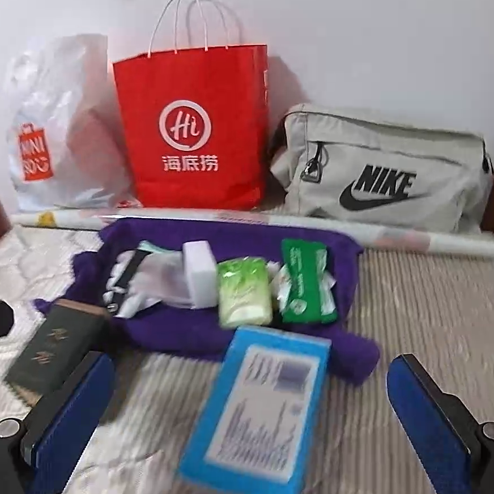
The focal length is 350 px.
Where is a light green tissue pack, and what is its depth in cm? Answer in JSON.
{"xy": [243, 293], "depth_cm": 37.0}
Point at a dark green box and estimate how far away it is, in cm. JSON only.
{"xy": [55, 349], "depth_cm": 29.5}
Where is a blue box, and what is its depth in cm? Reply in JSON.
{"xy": [262, 417], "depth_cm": 25.0}
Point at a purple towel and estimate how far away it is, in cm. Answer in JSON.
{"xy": [318, 236], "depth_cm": 47.6}
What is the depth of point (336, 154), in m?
0.494
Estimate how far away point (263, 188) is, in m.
0.586
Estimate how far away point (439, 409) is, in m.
0.077
